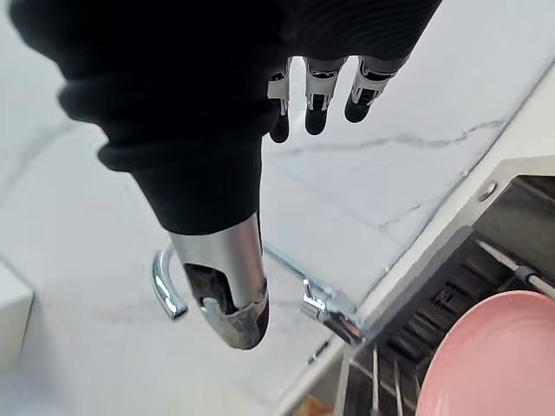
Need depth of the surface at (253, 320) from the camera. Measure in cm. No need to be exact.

8

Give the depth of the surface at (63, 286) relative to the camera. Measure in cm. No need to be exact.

59

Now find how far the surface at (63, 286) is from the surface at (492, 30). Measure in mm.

969

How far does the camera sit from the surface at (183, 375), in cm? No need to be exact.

59

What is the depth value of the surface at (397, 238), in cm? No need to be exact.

51

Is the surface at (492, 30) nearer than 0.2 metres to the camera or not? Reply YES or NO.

NO

